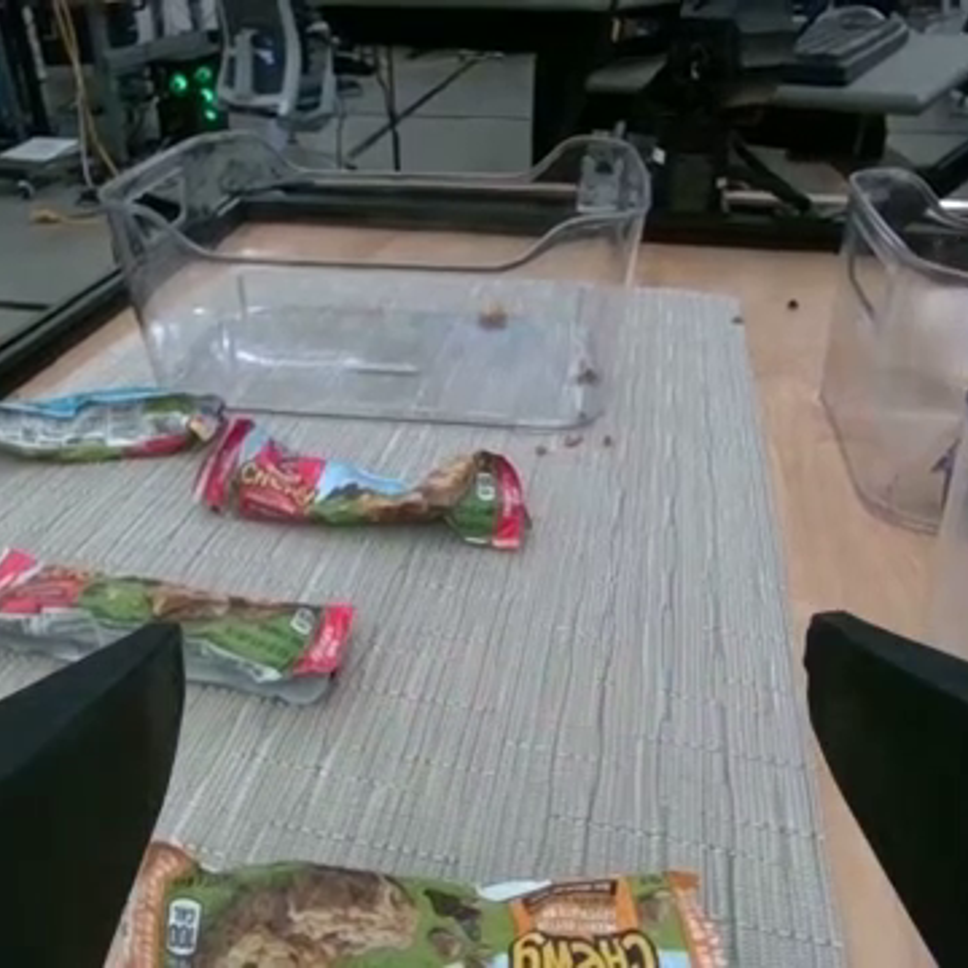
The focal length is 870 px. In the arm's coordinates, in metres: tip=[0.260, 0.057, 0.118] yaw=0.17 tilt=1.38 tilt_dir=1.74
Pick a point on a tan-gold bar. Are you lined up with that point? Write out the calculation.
Tan-gold bar: at (401, 912)
Spot straight below the gripper: below the picture
Error right in the picture ≈ -0.013 m
Error up in the picture ≈ 0.038 m
Picture right, in the arm's axes = (cos(yaw), sin(yaw)) = (cos(0.17), sin(0.17)) = (0.986, 0.169)
Picture up, in the arm's axes = (-sin(yaw), cos(yaw)) = (-0.169, 0.986)
Move = error right · picture right + error up · picture up = -0.013 · (0.986, 0.169) + 0.038 · (-0.169, 0.986) = (-0.019, 0.035) m
Target = tip + move = (0.260, 0.057) + (-0.019, 0.035) = (0.241, 0.092) m
Distance to move = √((-0.019)² + 0.035²) = 0.040 m
Lined up (within 0.02 m)? 0.040 ≥ 0.02, so no
